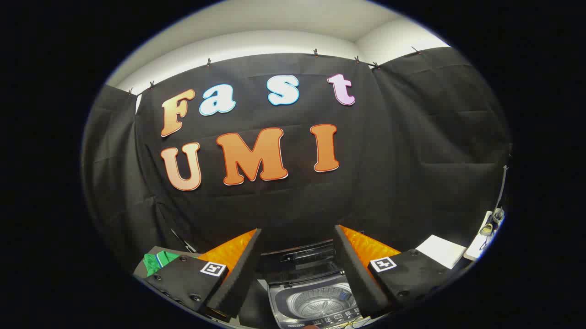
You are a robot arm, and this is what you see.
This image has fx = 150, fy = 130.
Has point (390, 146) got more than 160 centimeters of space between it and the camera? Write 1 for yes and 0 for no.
0
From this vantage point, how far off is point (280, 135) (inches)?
33.3 inches.
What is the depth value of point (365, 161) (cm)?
94.1 centimeters.
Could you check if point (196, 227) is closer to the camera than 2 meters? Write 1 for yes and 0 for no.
1
